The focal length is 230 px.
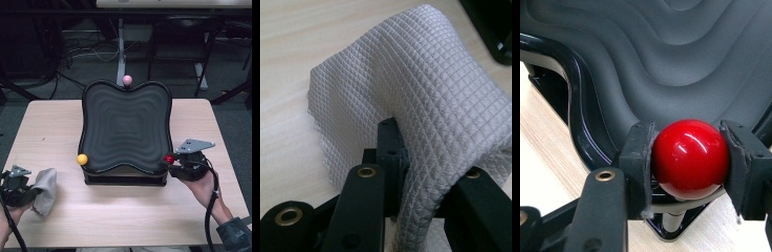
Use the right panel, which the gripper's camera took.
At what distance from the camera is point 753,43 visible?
14.4cm

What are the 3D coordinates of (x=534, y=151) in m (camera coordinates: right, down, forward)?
(-0.120, 0.028, 0.257)

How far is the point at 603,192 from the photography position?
63 mm

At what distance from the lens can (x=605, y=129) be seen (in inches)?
5.79

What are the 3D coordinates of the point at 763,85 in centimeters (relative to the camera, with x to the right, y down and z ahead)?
(6.8, -2.3, 12.6)

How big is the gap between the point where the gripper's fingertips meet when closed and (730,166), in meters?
0.031

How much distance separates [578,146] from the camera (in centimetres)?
12.5

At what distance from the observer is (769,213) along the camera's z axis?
68 millimetres

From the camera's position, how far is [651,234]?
203 mm

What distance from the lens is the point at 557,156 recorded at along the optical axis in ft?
0.826

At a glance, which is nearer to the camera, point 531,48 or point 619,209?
point 619,209

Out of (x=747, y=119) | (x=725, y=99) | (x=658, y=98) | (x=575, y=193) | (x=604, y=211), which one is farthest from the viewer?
(x=575, y=193)

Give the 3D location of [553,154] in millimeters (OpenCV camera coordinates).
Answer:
(-99, 31, 254)

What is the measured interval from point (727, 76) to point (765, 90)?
0.107 feet

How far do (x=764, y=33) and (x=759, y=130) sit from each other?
0.073m

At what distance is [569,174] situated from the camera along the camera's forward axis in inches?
9.43

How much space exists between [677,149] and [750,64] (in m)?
0.092

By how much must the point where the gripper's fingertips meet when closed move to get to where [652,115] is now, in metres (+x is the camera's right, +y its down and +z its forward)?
(-0.014, -0.014, 0.053)

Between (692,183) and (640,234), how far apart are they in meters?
0.145

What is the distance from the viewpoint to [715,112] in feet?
0.487

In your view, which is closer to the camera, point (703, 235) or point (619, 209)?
point (619, 209)

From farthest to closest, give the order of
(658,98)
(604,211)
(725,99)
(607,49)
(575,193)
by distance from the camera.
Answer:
(575,193) → (607,49) → (658,98) → (725,99) → (604,211)

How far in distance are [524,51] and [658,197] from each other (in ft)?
0.521

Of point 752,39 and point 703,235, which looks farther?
point 703,235

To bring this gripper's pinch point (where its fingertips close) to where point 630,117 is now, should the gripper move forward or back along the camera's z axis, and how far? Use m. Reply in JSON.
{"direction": "forward", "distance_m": 0.053}

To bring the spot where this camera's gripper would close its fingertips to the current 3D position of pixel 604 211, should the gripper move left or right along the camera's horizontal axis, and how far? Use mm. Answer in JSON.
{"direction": "left", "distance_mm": 29}

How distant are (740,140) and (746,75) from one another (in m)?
0.077
